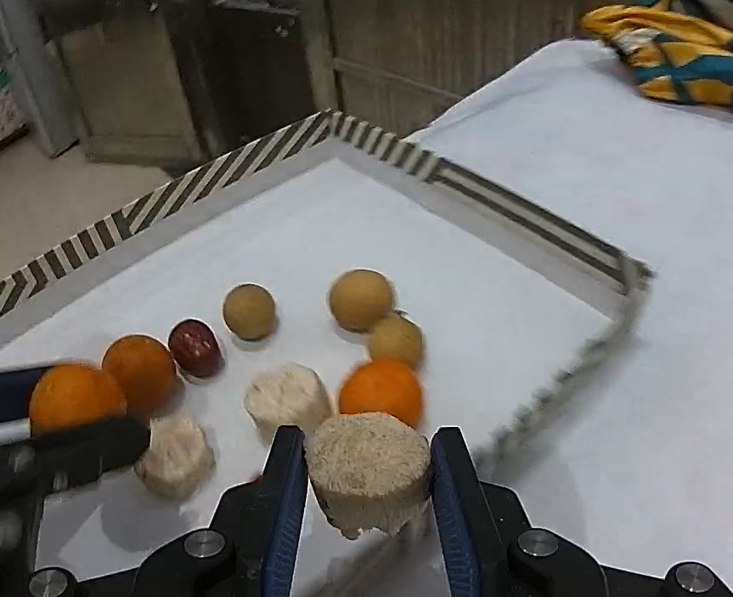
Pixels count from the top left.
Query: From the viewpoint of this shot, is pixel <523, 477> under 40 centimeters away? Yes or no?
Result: Yes.
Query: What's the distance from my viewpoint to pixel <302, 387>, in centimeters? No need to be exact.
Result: The camera is 19 centimeters from pixel <302, 387>.
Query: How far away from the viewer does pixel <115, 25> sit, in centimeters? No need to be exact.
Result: It's about 162 centimeters away.
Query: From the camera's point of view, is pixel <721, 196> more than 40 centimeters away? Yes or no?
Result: No.
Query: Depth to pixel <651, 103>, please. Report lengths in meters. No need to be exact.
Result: Estimated at 0.38 meters.
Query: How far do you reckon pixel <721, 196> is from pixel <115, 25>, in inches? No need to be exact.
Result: 80 inches
